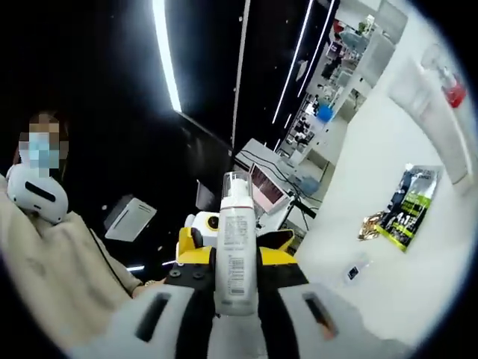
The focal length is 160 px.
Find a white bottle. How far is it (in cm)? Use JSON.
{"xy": [234, 250], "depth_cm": 9.7}
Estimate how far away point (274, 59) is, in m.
3.048
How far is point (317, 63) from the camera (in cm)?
369.5
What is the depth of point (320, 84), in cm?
417.4
